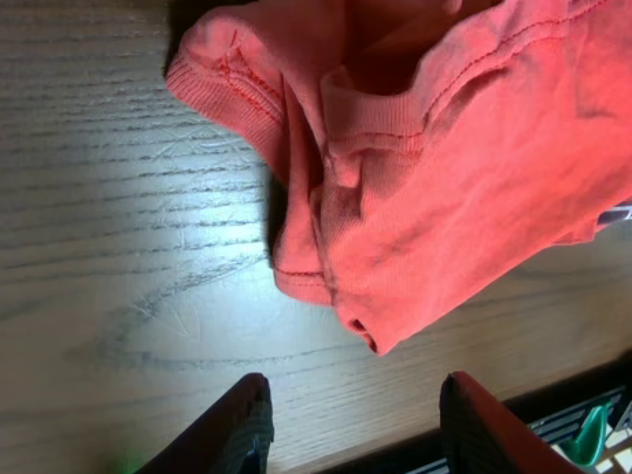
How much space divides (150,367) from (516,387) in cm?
27.4

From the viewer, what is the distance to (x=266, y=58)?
135mm

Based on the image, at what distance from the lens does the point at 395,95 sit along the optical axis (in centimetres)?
12.2

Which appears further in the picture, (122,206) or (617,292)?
(617,292)

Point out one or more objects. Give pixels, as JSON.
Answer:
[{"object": "bunched hem", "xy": [464, 170]}]

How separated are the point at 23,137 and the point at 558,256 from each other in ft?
0.90

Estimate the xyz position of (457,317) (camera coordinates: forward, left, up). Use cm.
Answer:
(26.5, -8.6, -4.9)

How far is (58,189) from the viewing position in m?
0.16

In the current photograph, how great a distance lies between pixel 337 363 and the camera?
0.833ft

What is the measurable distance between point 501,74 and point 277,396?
0.657ft

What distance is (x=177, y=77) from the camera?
0.14 meters

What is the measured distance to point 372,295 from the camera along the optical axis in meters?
0.17

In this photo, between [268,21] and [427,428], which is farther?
[427,428]

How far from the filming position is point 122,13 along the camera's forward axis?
0.444 feet

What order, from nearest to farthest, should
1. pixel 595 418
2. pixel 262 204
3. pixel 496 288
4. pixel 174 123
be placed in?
pixel 174 123, pixel 262 204, pixel 496 288, pixel 595 418

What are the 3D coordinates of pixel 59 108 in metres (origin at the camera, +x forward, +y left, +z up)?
(0.144, 0.079, 0.040)

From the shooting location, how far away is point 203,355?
219 mm

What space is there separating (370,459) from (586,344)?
194 mm
